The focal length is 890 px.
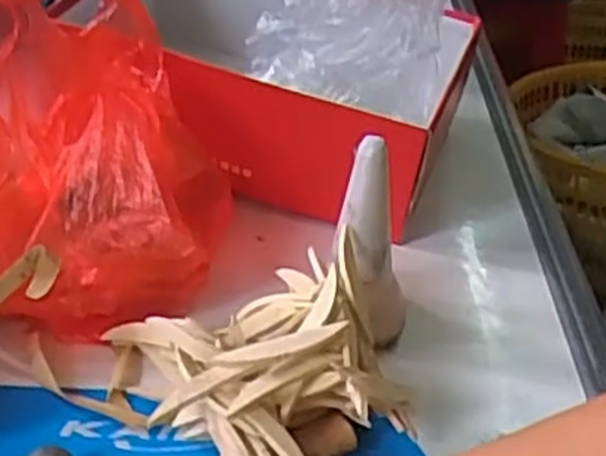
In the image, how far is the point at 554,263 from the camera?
0.679m

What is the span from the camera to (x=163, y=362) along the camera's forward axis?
56.5cm

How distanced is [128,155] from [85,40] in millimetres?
114

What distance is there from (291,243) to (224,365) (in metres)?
0.212

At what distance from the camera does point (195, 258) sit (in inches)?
23.13

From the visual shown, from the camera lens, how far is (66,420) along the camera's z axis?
539mm

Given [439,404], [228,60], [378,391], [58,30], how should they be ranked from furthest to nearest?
[228,60] → [58,30] → [439,404] → [378,391]

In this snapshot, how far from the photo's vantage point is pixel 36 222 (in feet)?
2.002

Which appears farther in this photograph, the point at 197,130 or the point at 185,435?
the point at 197,130

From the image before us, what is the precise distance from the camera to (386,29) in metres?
0.659

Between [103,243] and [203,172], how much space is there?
0.125 metres

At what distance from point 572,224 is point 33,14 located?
1.150 metres

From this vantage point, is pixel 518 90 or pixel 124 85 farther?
pixel 518 90

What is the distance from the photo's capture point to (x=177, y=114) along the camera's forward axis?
2.183ft

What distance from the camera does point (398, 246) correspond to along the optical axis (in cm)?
68.8

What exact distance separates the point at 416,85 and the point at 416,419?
0.262 m

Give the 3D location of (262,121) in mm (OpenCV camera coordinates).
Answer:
(-31, -81, 674)

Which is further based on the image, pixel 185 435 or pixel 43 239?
pixel 43 239

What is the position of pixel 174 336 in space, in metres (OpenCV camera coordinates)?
(-0.075, 0.063, 0.515)

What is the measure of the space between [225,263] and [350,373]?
205mm

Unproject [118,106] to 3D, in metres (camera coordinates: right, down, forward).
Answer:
(-0.128, -0.084, 0.609)

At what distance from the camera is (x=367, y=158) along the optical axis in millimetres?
531

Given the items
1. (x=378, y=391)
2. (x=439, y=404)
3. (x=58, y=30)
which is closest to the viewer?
(x=378, y=391)
